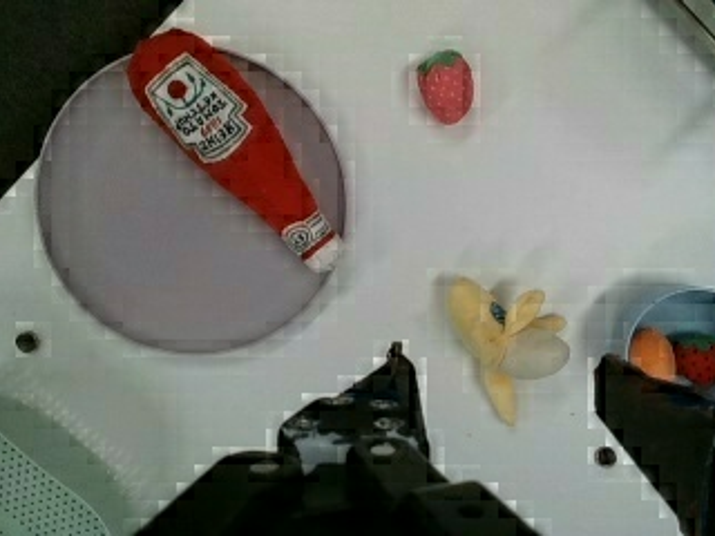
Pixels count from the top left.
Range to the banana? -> 0.572 meters
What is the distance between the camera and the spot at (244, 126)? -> 0.533 meters
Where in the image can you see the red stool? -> No red stool in view, so I can't say.
